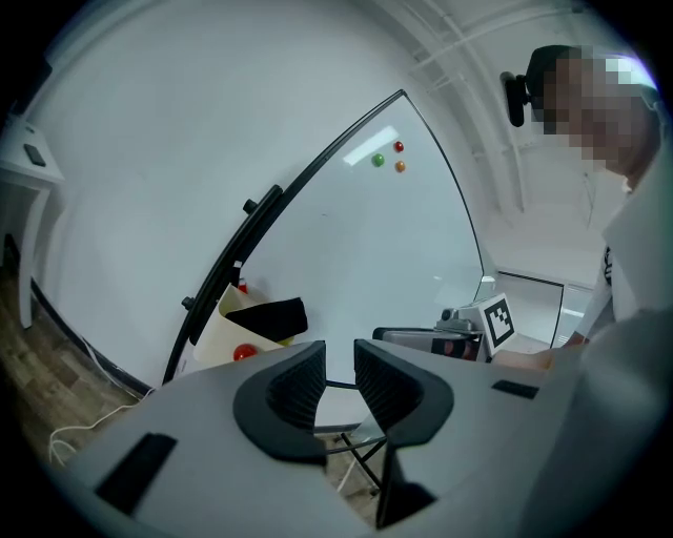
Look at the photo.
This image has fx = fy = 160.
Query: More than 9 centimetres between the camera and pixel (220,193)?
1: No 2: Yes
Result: 2
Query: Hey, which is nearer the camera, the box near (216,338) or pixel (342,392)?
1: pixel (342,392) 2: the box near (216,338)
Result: 2
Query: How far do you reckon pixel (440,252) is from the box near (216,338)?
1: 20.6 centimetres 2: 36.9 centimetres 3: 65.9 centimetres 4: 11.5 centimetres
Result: 3
